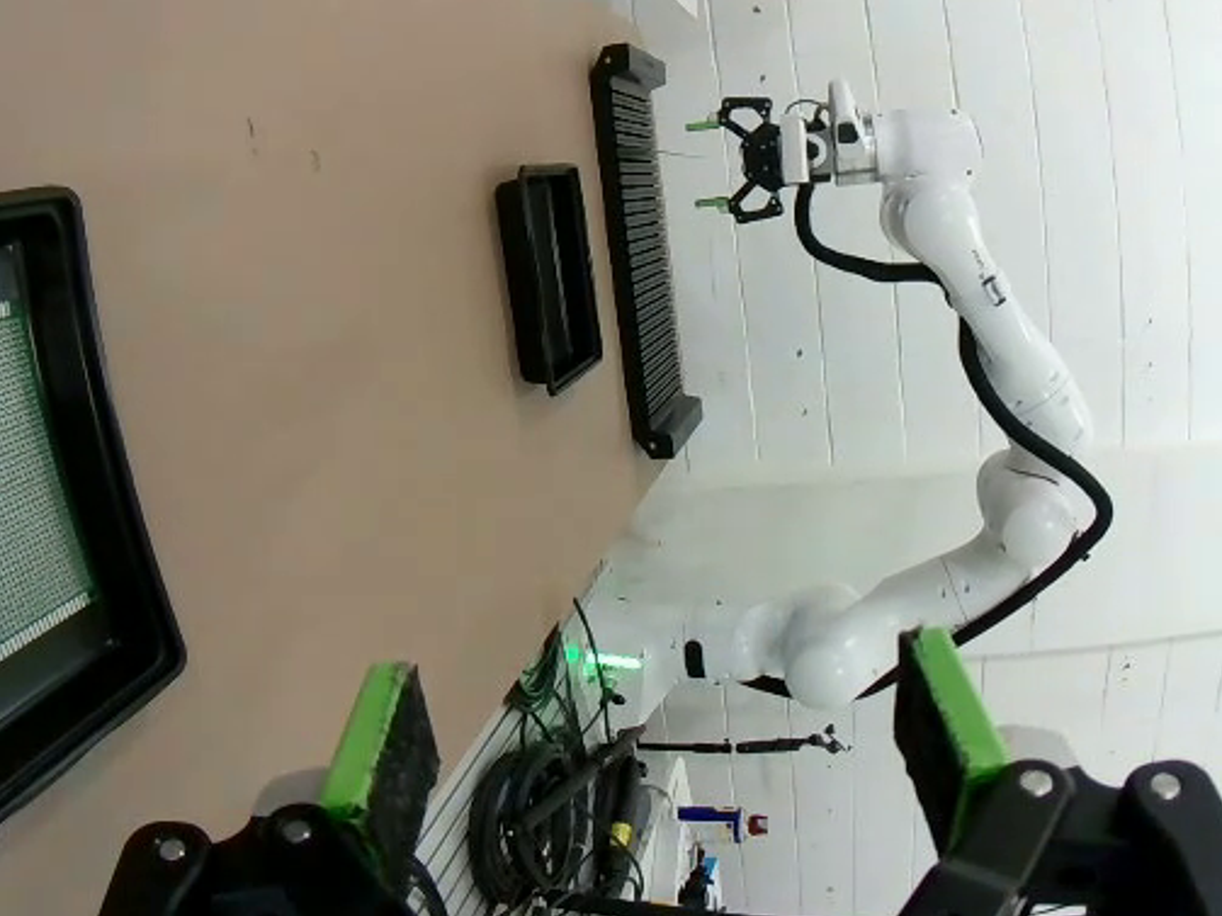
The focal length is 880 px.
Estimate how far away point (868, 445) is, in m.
2.17
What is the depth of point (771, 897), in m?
2.50
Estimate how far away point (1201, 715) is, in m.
2.09
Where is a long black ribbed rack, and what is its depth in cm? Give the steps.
Location: (628, 71)
Endpoints: (623, 43), (668, 456)
Apparent span = sqrt((668 - 623)^2 + (456 - 43)^2) = 415 px
Real span ≈ 48.0 cm
Depth = focal length * real span / apparent span = 880 * 48.0 / 415 = 101.8 cm
